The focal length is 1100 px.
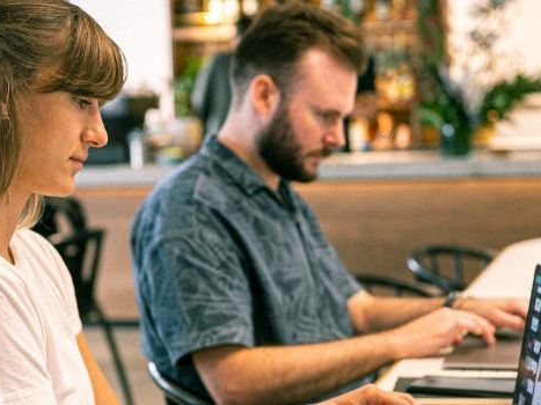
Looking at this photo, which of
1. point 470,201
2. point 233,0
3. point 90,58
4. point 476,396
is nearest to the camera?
point 90,58

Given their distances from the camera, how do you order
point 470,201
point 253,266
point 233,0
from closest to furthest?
point 253,266 → point 470,201 → point 233,0

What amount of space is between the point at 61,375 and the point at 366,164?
423 centimetres

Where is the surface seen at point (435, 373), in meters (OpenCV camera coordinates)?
(0.30, 0.31, 1.98)

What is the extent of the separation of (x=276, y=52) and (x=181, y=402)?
78cm

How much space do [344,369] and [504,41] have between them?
22.0 ft

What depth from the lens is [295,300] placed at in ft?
7.51

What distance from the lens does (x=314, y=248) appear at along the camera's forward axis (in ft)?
8.24

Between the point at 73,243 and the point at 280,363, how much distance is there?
7.58ft

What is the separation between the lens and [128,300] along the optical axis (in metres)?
6.17

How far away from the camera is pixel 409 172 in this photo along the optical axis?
5492 millimetres

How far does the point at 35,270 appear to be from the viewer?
61.6 inches

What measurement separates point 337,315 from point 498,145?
587 centimetres

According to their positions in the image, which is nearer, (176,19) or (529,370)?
(529,370)

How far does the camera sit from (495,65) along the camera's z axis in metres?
5.85

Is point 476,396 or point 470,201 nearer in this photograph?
point 476,396

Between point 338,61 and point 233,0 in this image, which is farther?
point 233,0

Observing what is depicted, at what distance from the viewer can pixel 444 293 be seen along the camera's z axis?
386 centimetres

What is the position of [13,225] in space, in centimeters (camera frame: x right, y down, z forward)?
(-35, 3, 147)

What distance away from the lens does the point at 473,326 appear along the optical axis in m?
2.19

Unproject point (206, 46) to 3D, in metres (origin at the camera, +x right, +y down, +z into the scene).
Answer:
(-0.55, -1.34, 9.44)

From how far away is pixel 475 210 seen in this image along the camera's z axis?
5435mm

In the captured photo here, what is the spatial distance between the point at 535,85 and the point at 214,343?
3.67 meters
